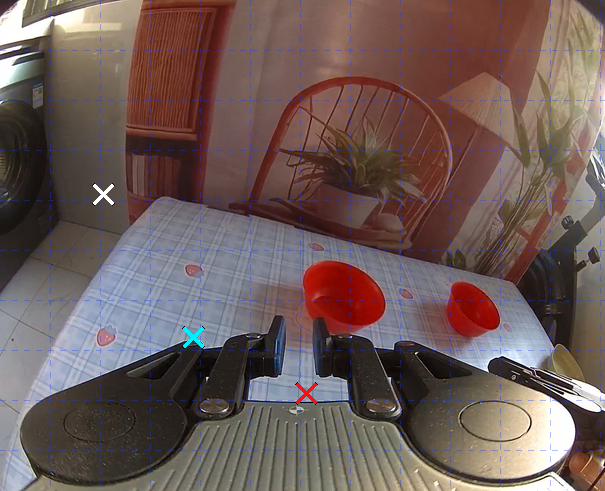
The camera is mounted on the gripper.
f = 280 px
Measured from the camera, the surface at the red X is 28.9 cm away.
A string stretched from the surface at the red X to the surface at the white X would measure 114.4 cm.
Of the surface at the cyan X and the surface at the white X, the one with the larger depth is the surface at the white X.
